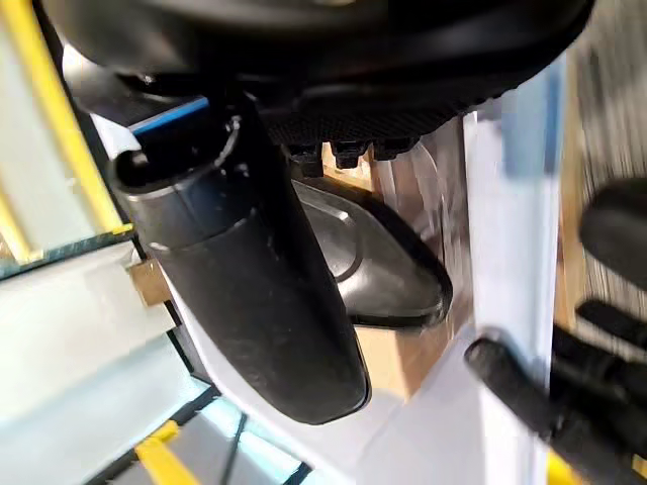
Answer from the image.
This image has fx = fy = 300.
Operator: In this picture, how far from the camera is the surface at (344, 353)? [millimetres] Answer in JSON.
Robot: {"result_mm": 86}
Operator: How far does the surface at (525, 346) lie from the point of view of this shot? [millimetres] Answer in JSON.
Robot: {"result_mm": 122}
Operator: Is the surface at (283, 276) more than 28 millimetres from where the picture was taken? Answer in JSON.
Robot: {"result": true}
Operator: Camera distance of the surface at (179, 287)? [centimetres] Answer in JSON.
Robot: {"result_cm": 6.9}
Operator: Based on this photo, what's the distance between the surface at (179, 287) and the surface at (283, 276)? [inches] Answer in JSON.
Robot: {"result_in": 1.0}
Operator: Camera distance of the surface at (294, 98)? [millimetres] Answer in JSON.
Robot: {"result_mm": 55}
